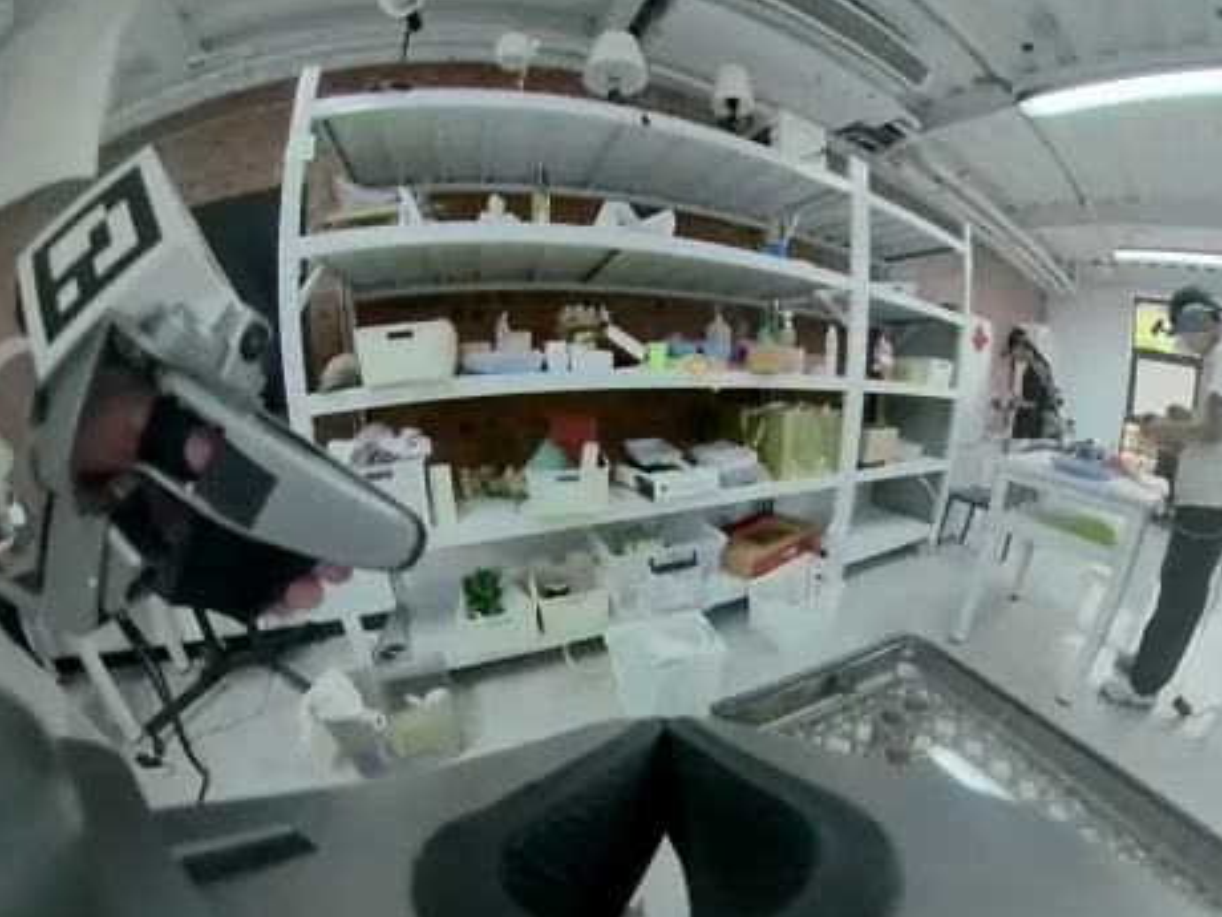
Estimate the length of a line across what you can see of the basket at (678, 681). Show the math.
True size: about 33.7 cm
Edge pixels: (615, 676), (723, 658)
Apparent size = sqrt((723 - 615)^2 + (676 - 658)^2) = 109 px
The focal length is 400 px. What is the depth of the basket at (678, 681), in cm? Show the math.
Depth = focal length * true size / apparent size = 400 * 33.7 / 109 = 123.7 cm
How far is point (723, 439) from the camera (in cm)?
183.1
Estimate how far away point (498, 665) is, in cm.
144.3
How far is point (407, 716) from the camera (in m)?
0.917
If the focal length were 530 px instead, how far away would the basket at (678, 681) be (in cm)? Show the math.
Depth = focal length * true size / apparent size = 530 * 33.7 / 109 = 163.9 cm
